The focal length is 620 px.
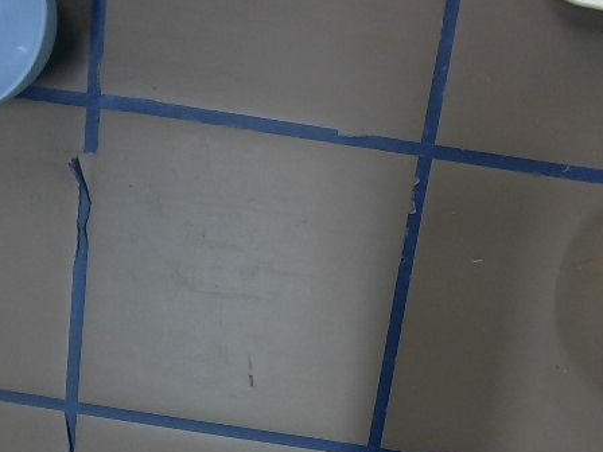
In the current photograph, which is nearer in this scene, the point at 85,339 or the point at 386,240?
the point at 386,240

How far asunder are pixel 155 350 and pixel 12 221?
14.4 centimetres

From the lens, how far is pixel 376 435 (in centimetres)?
48.2

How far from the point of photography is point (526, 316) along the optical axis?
0.459 metres

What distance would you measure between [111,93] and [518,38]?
0.290 metres

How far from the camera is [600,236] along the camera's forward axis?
1.462 feet

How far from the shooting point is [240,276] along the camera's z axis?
473 millimetres

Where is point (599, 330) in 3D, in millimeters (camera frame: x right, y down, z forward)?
(225, 78, 455)

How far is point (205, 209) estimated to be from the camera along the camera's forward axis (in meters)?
0.468

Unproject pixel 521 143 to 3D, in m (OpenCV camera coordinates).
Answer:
(0.157, -0.059, 0.442)

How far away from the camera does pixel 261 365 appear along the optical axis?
482mm

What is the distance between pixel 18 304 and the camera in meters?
0.491

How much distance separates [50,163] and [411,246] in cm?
27.3

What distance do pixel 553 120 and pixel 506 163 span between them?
0.044 meters

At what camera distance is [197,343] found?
48.4cm

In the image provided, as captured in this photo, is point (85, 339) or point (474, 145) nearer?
point (474, 145)

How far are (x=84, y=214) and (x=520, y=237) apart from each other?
324 millimetres

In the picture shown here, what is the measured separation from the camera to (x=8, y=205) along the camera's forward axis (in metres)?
0.480

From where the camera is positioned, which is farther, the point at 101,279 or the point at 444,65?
the point at 101,279

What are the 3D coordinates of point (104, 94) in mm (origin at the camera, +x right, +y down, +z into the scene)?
(-141, -94, 463)

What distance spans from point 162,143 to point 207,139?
3.4cm
